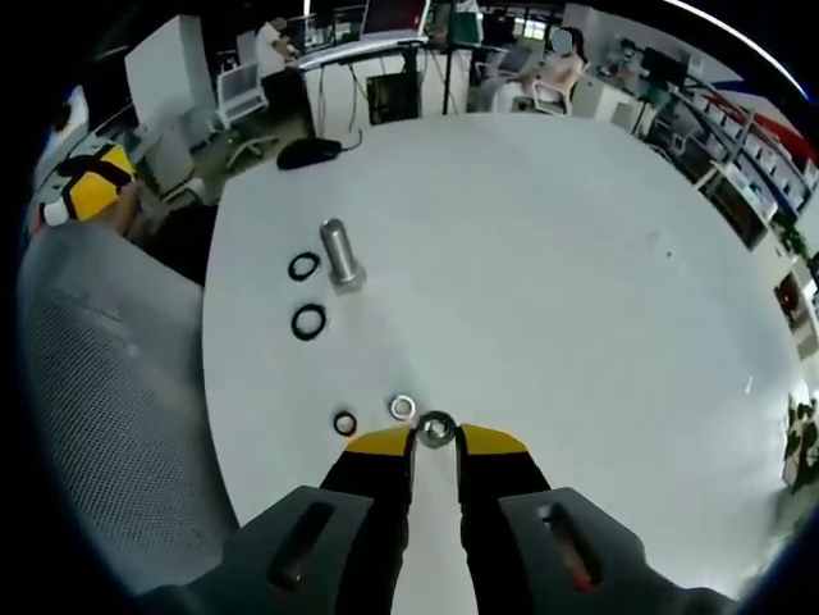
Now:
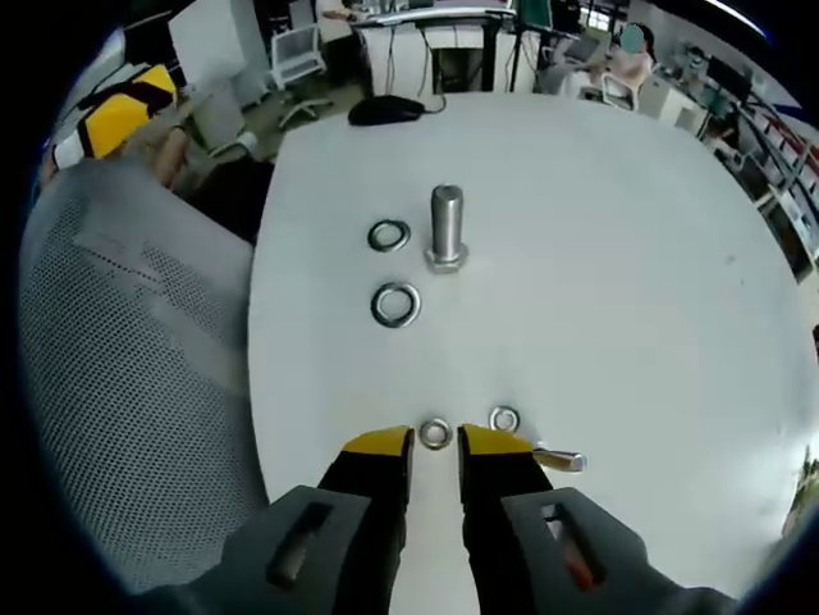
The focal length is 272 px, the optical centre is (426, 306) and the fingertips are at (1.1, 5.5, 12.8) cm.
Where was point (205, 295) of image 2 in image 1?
[165, 329]
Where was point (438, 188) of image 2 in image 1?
[322, 225]
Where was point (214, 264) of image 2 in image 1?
[171, 304]
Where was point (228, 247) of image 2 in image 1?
[182, 289]
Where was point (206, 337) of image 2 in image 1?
[169, 364]
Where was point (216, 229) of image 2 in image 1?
[171, 274]
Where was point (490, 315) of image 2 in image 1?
[387, 321]
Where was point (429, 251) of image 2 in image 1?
[333, 275]
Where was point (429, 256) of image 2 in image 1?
[333, 279]
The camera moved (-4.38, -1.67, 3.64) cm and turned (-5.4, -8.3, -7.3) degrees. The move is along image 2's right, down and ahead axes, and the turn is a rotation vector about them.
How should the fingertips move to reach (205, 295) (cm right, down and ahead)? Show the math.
Same point in image 1: (165, 329)
Lens distortion: too large to triangulate
Estimated depth ≈ 17.6 cm
Right of the camera ≈ -19.0 cm
Down from the camera ≈ -1.0 cm
From the fingertips = (right, down, depth) - fingertips = (-19.0, -1.0, 17.6) - (1.1, 5.5, 12.8) = (-20.1, -6.5, 4.8) cm
Would closing now pinch that exact spot? no
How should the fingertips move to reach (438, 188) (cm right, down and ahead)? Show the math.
Same point in image 1: (322, 225)
Lens distortion: too large to triangulate
Estimated depth ≈ 14.6 cm
Right of the camera ≈ 0.7 cm
Down from the camera ≈ -6.8 cm
From the fingertips = (right, down, depth) - fingertips = (0.7, -6.8, 14.6) - (1.1, 5.5, 12.8) = (-0.4, -12.3, 1.8) cm
Would closing now pinch that exact spot? no
